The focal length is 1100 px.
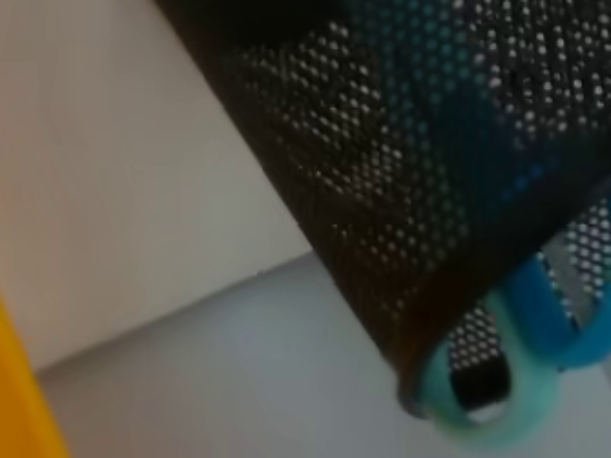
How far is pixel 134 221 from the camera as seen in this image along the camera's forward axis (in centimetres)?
28.7

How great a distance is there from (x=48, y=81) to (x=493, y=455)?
0.655ft

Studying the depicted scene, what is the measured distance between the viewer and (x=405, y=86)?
0.16 m

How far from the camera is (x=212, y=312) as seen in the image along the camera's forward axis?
36.3 cm

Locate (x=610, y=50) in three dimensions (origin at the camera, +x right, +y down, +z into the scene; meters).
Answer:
(0.043, -0.025, 0.156)

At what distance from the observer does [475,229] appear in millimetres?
153

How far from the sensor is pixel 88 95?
0.24 metres

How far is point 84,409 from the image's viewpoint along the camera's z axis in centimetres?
34.7

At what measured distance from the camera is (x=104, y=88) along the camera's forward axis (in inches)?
9.36

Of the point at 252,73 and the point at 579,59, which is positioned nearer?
the point at 579,59

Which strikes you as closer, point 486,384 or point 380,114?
point 380,114

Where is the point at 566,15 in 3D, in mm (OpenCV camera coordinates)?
(37, -31, 159)

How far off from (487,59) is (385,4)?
0.02 meters

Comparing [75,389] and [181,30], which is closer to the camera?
[181,30]

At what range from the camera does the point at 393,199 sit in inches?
6.41

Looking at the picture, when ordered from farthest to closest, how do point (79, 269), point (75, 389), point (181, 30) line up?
point (75, 389), point (79, 269), point (181, 30)

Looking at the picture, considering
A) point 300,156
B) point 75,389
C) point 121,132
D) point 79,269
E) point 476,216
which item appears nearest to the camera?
point 476,216

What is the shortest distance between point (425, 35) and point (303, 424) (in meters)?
0.21

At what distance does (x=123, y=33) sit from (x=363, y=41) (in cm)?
7.5

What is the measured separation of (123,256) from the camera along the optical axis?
29.9 cm

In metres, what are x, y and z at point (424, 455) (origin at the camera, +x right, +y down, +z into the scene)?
(0.038, 0.074, 0.353)

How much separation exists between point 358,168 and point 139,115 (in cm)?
9.6
